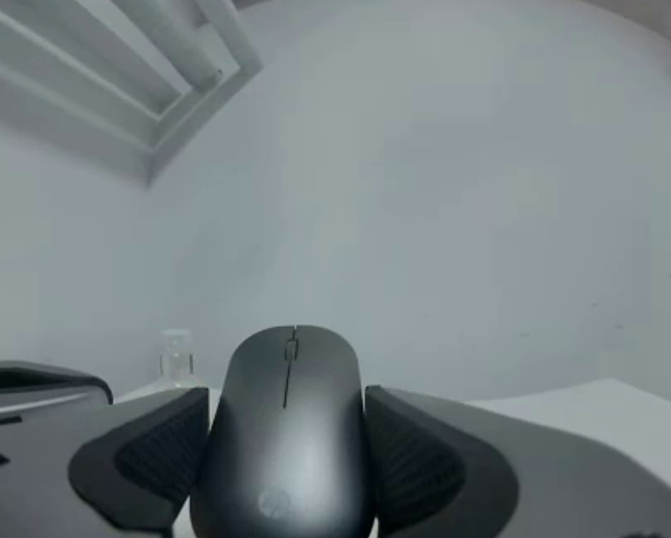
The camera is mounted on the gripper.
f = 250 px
how far the computer mouse located at (288, 403) from the point at (145, 308)
Answer in m. Round it. Answer "not visible" if you can't see it. Answer: Around 1.00 metres.
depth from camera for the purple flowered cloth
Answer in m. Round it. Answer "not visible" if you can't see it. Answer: not visible
